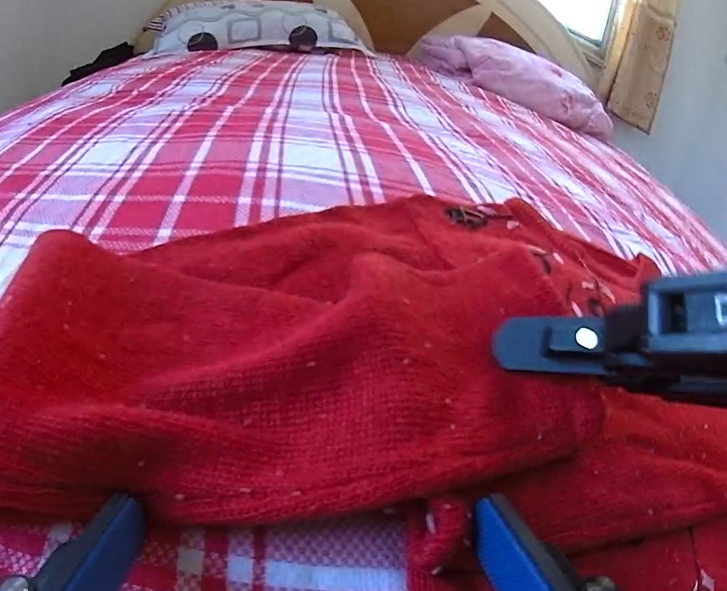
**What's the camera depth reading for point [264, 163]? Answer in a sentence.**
Point [264, 163] sits about 29.4 cm away.

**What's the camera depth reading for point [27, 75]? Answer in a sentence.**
Point [27, 75] sits about 120.9 cm away.

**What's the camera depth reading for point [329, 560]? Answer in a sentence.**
Point [329, 560] sits about 10.0 cm away.

